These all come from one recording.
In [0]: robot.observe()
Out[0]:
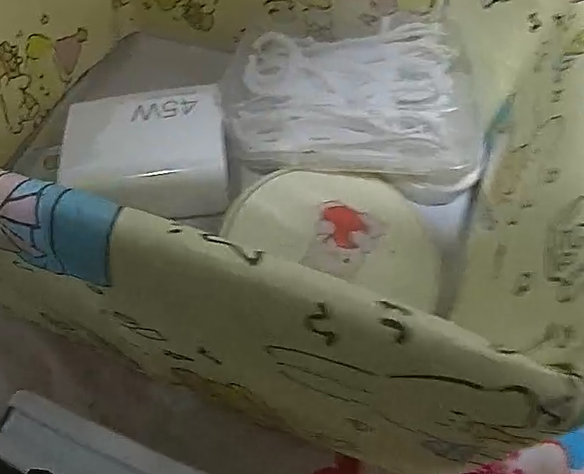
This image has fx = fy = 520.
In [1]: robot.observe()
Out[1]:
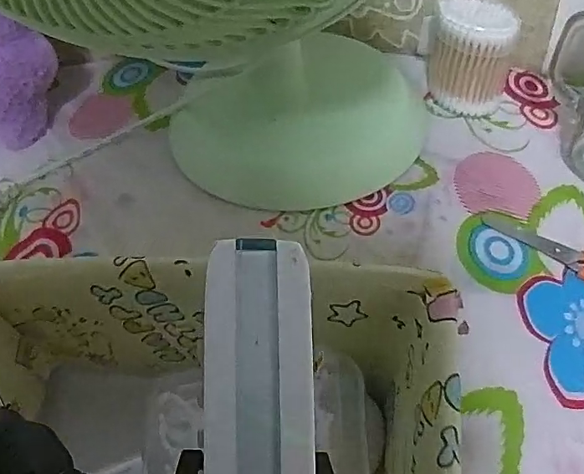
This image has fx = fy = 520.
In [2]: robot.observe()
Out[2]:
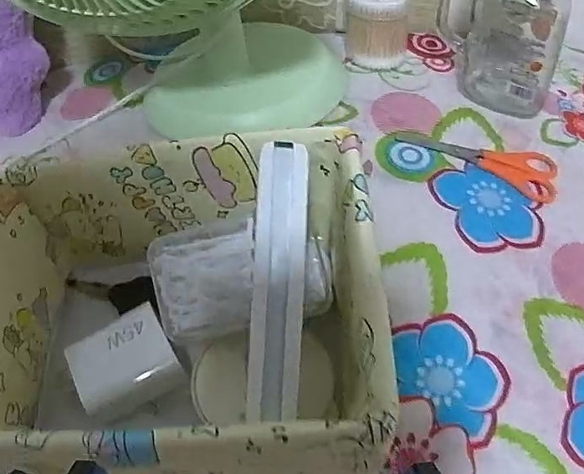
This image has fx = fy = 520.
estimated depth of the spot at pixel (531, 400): 25 cm.
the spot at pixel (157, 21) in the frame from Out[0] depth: 22 cm.
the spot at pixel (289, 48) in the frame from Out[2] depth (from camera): 43 cm.
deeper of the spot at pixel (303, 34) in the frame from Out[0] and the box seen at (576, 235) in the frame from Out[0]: The spot at pixel (303, 34) in the frame from Out[0].
